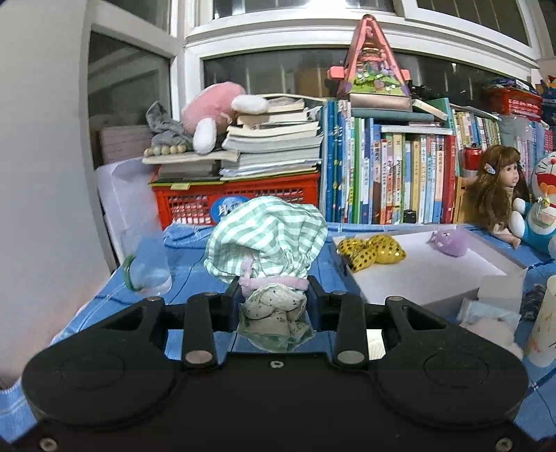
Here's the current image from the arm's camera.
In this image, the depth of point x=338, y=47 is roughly 63 centimetres.
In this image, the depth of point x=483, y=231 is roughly 49 centimetres.
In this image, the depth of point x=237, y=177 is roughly 52 centimetres.
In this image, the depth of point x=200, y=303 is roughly 9 centimetres.
